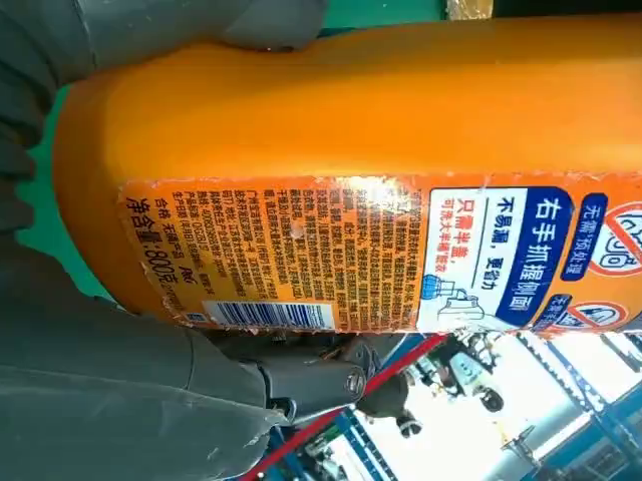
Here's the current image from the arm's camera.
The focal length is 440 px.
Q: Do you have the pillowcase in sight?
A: no
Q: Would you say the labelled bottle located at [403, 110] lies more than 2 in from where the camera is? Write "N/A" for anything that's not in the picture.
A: yes
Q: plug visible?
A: no
